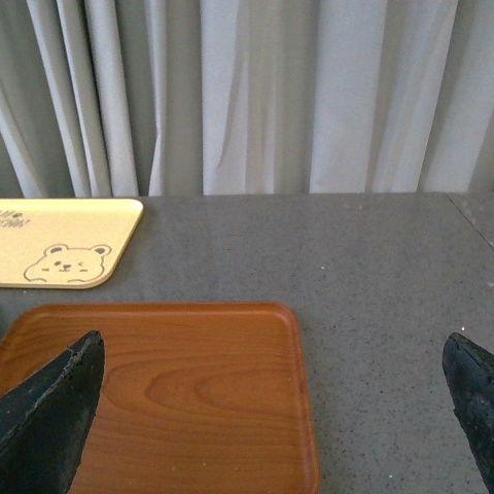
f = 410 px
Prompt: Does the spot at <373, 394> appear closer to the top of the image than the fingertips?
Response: No.

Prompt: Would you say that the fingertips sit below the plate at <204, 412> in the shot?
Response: No.

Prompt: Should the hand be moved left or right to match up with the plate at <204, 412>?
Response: From what I can see, left.

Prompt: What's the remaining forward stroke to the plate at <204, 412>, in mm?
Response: The plate at <204, 412> is 162 mm ahead.

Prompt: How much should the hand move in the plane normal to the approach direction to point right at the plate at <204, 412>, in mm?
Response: You'd move 40 mm left and 229 mm down.

